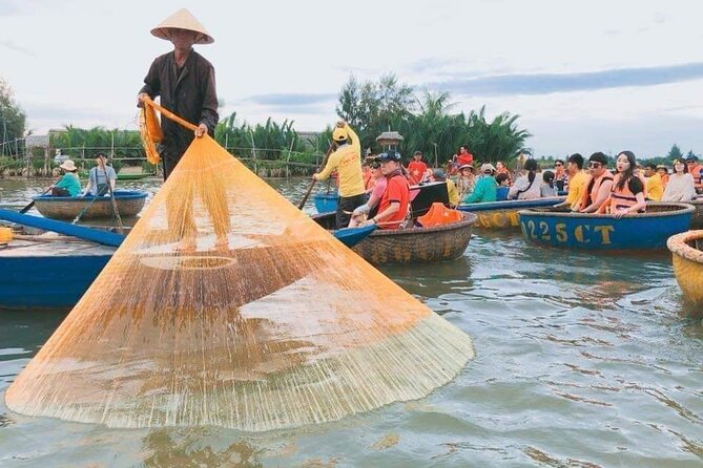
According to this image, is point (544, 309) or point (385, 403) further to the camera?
point (544, 309)

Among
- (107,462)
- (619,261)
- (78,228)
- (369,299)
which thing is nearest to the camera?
(107,462)

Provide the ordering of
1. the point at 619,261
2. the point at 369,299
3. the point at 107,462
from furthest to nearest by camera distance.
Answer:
the point at 619,261 > the point at 369,299 > the point at 107,462

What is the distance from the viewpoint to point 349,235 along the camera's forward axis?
6082mm

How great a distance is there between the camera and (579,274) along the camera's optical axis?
7.46 meters

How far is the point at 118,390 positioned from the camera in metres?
3.06

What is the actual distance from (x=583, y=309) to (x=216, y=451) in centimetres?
382

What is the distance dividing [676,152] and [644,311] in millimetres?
26283

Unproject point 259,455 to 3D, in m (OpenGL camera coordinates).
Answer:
(-0.39, -0.93, -2.92)

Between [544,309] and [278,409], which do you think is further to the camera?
[544,309]

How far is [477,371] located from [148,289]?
6.28 feet

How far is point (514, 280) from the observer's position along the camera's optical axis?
23.6 feet

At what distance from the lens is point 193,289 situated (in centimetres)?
333

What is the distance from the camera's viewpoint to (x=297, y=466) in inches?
114

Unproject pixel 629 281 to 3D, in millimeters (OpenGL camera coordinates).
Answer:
(2794, -480, -6977)

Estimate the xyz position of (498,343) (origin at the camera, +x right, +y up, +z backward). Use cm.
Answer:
(99, -74, -468)

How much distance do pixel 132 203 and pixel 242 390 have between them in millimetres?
11834

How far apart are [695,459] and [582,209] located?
6406 mm

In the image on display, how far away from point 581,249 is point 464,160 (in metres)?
10.6

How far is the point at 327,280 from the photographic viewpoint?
3.47m

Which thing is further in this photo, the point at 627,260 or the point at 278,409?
the point at 627,260

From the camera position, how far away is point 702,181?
14.1m

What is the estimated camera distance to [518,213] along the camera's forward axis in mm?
9492
